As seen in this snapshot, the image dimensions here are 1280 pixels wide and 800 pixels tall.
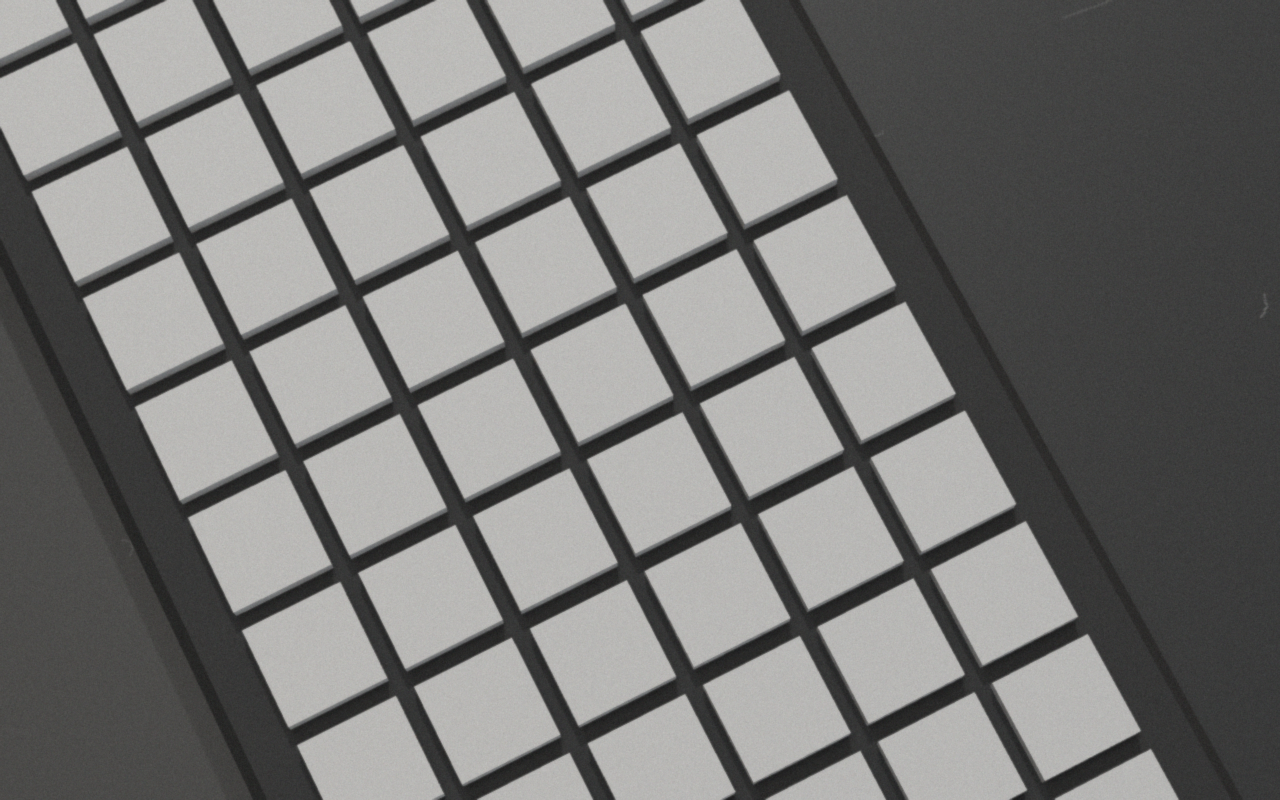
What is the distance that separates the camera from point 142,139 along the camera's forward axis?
0.438 metres

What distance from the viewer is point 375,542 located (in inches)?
16.54

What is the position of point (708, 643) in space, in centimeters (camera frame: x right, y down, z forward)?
(1.0, 3.6, 41.7)

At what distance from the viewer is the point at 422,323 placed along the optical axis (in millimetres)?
428

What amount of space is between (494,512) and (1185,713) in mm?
107

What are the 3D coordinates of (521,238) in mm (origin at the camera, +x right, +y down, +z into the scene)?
(-18, -25, 431)

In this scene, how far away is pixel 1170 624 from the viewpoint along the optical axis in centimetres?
43.4

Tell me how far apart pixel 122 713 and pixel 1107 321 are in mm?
165

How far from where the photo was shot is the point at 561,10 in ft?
1.442

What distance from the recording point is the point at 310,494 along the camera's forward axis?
0.425 meters

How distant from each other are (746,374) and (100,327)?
0.098 metres

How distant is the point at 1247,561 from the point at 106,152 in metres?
0.187

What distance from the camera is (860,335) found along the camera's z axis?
0.427 m

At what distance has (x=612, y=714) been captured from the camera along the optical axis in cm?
41.7

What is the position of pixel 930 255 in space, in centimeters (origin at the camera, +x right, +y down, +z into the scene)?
(4.5, -2.2, 43.4)

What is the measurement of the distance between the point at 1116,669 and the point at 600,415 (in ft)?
0.281

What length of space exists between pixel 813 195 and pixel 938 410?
39 millimetres

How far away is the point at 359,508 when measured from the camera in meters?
0.421
